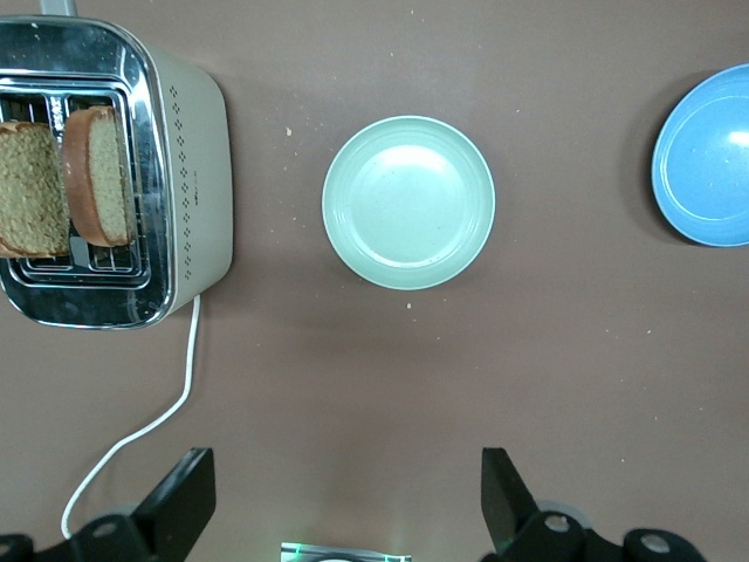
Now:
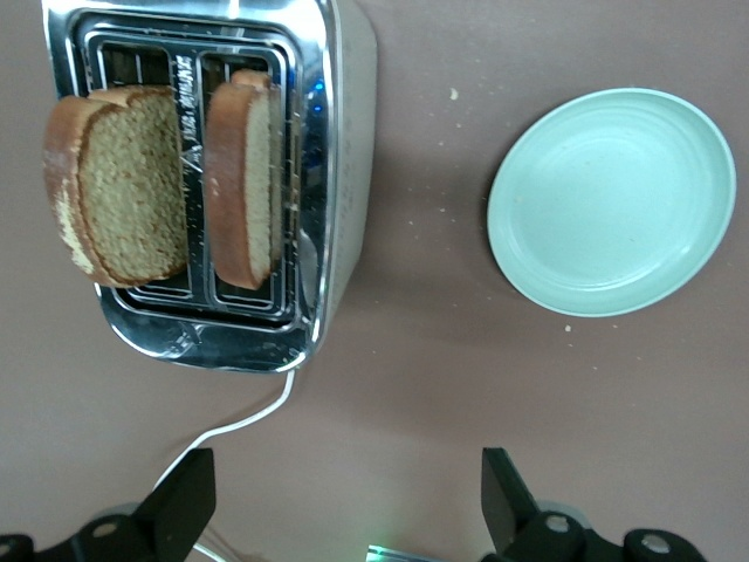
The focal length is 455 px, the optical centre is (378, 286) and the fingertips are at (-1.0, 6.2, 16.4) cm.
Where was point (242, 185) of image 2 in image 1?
[88, 167]
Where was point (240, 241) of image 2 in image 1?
[91, 205]
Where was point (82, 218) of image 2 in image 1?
out of view
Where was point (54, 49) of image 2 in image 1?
out of view
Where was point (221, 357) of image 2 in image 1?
[98, 315]
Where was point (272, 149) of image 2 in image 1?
[120, 154]
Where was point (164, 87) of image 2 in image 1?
[49, 123]
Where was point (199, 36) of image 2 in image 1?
[66, 86]
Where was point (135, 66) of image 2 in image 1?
[28, 111]
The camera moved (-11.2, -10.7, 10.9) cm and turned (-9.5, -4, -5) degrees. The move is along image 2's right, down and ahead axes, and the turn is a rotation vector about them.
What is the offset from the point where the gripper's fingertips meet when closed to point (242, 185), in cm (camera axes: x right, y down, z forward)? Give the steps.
Match in image 1: (88, 167)
Lens distortion: small
Corrected for the turn = (88, 167) rotated by (9.5, 4, 5) degrees = (129, 64)
Disparity in y = 64 - 185 = -121 px
Pixels from centre = 64 - 286 = -222 px
Depth = (focal length × move down - pixels from centre × move ahead) / disparity = (455 × (-10.7) - (-222) × 10.9) / (-121) = (-4868.5 - (-2419.8)) / (-121) = -2448.7 / (-121) = 20.2 cm
Right of the camera = (x - centre x) × depth / focal length = (242 - 378) × 20.2 / 455 = -6.0 cm
Down from the camera = (y - centre y) × depth / focal length = (185 - 286) × 20.2 / 455 = -4.5 cm
From the fingertips = (right, down, depth) - fingertips = (-6.0, -4.5, 20.2) - (-1.0, 6.2, 16.4) = (-5.0, -10.7, 3.8) cm
Would closing now pinch that exact spot? no
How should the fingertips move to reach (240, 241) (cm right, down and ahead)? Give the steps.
Match in image 1: (91, 205)
Lens distortion: small
Corrected for the turn = (91, 205) rotated by (9.5, 4, 5) degrees = (133, 105)
Disparity in y = 105 - 241 = -136 px
Pixels from centre = 105 - 286 = -181 px
Depth = (focal length × move down - pixels from centre × move ahead) / disparity = (455 × (-10.7) - (-181) × 10.9) / (-136) = (-4868.5 - (-1972.9)) / (-136) = -2895.6 / (-136) = 21.3 cm
Right of the camera = (x - centre x) × depth / focal length = (240 - 378) × 21.3 / 455 = -6.5 cm
Down from the camera = (y - centre y) × depth / focal length = (241 - 286) × 21.3 / 455 = -2.1 cm
From the fingertips = (right, down, depth) - fingertips = (-6.5, -2.1, 21.3) - (-1.0, 6.2, 16.4) = (-5.5, -8.3, 4.9) cm
Would closing now pinch that exact spot? no
